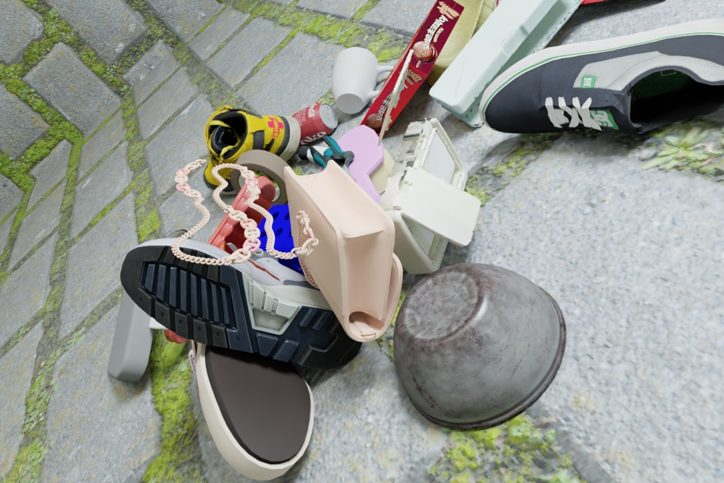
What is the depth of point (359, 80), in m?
0.932
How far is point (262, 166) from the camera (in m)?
0.908
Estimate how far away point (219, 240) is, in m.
0.777
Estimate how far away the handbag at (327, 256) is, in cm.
55.6
